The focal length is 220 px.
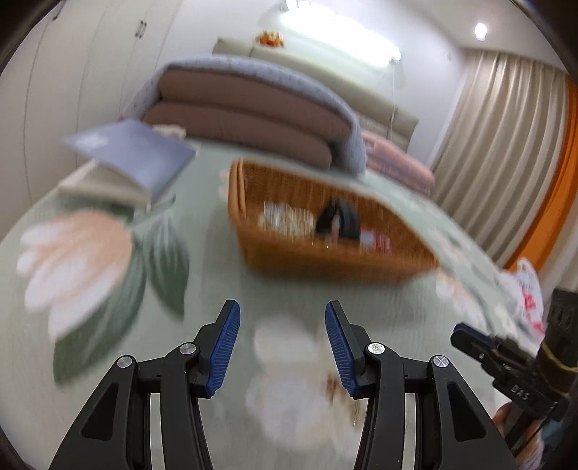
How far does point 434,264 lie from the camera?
252 mm

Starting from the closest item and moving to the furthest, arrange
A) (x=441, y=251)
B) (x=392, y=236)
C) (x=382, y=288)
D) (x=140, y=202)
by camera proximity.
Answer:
(x=140, y=202)
(x=382, y=288)
(x=392, y=236)
(x=441, y=251)

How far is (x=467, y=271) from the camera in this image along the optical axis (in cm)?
50.1

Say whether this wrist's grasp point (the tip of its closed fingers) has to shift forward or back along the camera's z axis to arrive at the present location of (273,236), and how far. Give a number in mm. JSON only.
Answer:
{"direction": "forward", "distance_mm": 37}

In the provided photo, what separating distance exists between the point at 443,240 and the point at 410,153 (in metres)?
1.795

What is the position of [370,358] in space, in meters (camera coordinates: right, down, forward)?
(0.032, 0.041, 0.071)

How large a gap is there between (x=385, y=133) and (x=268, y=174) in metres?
1.870

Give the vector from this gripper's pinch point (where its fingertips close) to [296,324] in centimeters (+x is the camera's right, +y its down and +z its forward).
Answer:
(1.0, 3.3, 5.9)

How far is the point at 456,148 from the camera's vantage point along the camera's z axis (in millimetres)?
1574

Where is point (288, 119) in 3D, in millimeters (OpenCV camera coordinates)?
(13, -389, 599)

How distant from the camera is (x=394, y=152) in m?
1.207

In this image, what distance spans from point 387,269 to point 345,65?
2.018m

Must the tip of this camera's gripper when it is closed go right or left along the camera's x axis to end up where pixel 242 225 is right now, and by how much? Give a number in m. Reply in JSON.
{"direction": "left", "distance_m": 0.032}

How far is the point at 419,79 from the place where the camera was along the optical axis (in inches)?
56.43

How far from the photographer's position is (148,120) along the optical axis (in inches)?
19.15

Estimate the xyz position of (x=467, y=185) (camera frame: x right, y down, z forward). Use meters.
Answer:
(1.665, -0.560, 1.458)

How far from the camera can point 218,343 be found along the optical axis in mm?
79

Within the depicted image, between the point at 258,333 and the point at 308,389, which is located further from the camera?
the point at 258,333

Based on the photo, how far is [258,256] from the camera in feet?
0.662

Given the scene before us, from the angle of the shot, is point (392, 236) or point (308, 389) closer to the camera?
point (308, 389)

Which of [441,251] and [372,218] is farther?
[441,251]

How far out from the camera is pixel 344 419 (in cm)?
12.7

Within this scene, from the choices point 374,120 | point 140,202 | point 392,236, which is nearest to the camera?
point 140,202

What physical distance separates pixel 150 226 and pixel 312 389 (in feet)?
0.748

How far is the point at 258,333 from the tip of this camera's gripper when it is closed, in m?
0.056

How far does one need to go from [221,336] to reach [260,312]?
0.346 feet

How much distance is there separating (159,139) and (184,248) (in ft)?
0.963
